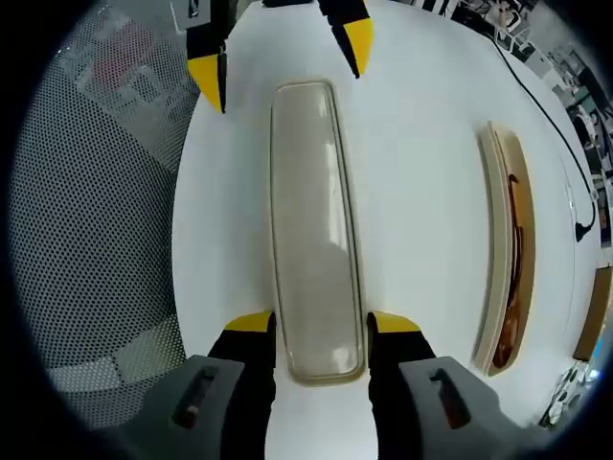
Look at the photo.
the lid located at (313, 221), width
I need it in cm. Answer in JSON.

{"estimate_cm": 5.3}

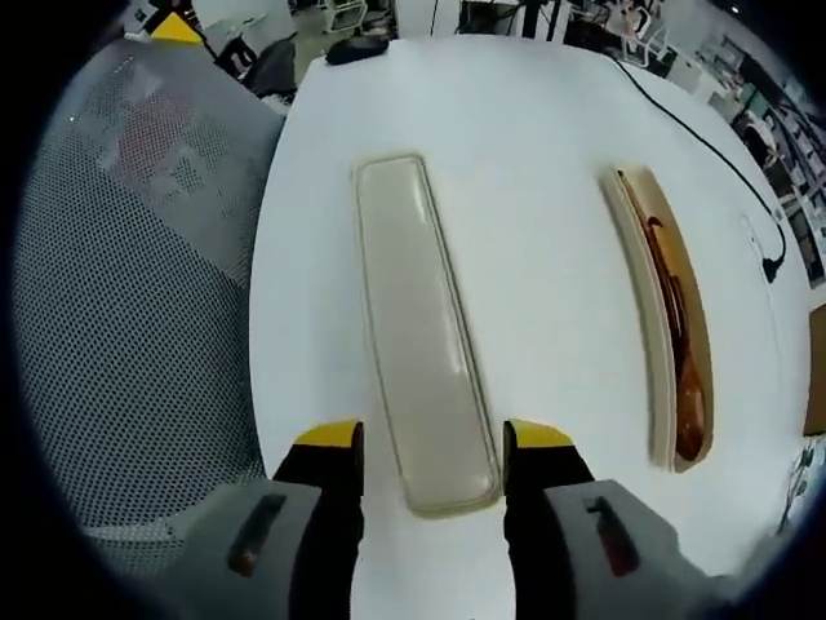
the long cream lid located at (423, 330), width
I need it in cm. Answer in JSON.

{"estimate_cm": 5.3}

